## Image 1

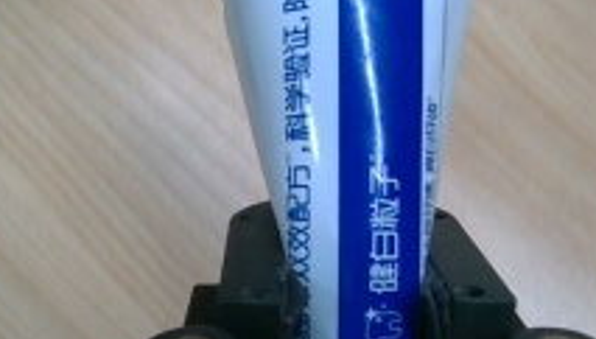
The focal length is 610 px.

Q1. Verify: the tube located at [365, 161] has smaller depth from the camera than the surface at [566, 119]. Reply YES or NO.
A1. YES

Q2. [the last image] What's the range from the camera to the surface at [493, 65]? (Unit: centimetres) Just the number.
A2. 24.1

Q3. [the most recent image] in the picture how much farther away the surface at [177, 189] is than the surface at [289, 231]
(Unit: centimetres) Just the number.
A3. 14.8

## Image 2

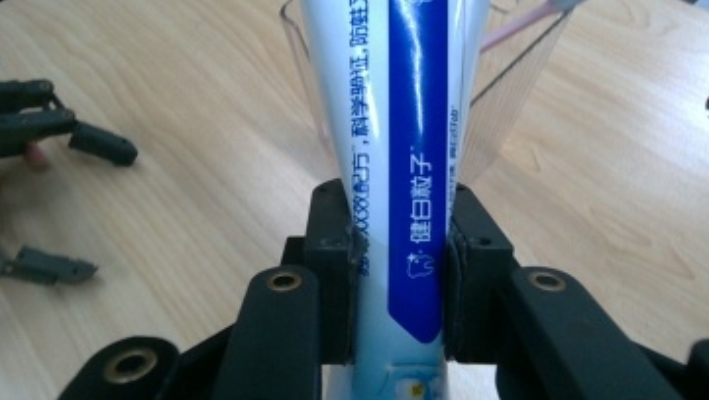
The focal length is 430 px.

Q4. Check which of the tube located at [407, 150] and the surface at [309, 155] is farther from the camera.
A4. surface at [309, 155]

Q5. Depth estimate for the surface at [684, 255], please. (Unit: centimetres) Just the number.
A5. 24.3

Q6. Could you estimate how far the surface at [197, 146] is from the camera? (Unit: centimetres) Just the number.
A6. 30.6

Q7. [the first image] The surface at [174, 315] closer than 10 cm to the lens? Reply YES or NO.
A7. NO

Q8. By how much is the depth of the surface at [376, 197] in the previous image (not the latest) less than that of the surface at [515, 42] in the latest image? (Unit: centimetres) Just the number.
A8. 12.7

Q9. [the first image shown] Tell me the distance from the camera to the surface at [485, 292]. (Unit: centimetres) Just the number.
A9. 7.6

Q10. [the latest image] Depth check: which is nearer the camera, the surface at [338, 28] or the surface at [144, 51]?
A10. surface at [338, 28]

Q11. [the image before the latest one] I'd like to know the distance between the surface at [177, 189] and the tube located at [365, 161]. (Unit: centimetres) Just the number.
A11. 16.1

